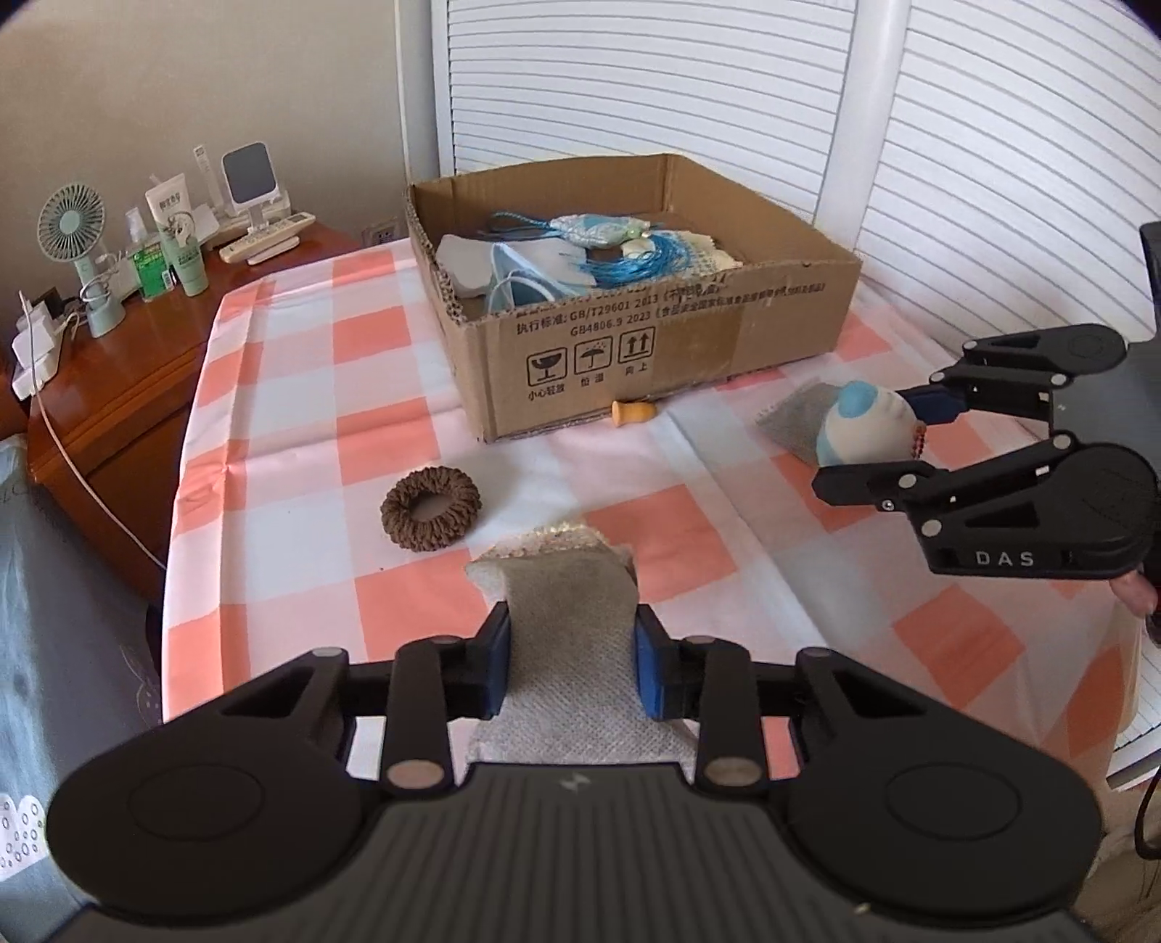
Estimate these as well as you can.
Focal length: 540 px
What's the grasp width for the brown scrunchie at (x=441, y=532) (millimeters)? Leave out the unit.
46
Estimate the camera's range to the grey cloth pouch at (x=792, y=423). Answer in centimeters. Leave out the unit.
28.3
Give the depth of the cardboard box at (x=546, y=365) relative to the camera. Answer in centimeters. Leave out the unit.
25.5
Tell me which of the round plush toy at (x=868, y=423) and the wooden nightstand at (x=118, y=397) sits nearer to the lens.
round plush toy
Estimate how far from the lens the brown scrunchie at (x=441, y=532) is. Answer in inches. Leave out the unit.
9.2
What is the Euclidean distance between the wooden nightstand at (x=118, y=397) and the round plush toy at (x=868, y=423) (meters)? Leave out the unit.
0.617
